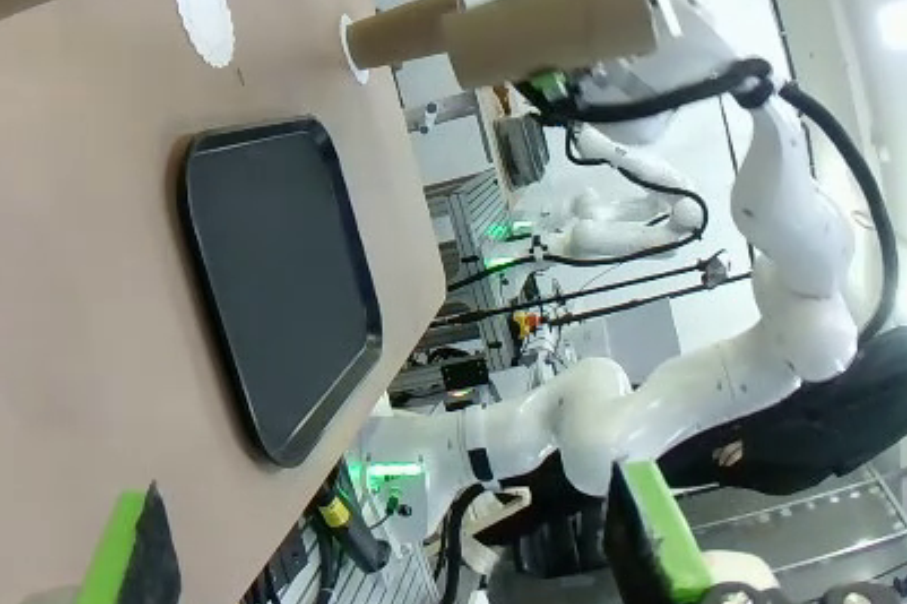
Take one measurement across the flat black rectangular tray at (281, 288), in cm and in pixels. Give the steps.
Actual span ≈ 26.2 cm
Edges: (240, 129), (327, 426)
Span in pixels = √((327 − 240)² + (426 − 129)²) = 309 px
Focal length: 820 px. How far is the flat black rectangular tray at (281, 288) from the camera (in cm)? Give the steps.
Distance from the camera = focal length × actual span / span in pixels = 820 × 26.2 / 309 = 69.5 cm
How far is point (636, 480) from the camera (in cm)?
13.1
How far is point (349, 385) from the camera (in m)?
0.756
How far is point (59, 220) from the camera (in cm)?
42.3
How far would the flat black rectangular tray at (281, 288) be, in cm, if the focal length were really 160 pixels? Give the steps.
Distance from the camera = focal length × actual span / span in pixels = 160 × 26.2 / 309 = 13.6 cm
